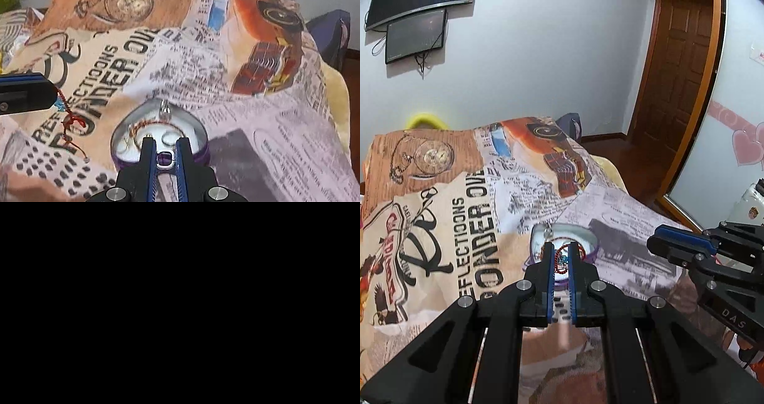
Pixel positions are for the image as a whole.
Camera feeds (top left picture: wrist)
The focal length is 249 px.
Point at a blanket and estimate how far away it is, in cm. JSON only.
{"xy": [269, 133], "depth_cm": 27.4}
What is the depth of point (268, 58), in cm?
43.9
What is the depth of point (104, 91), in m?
0.34
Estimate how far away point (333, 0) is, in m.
1.19
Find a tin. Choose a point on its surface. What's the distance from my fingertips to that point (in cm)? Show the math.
Where the fingertips would meet: pixel (162, 153), depth ≈ 12.9 cm
Tin: pixel (197, 131), depth ≈ 25.7 cm
Forward = object depth - fingertip depth = 25.7 - 12.9 = 12.8 cm
Right of the fingertips ≈ 3.8 cm
Down from the fingertips ≈ 1.2 cm
Distance = √(forward² + right² + down²) = √(12.8² + 3.8² + 1.2²) = 13.4 cm
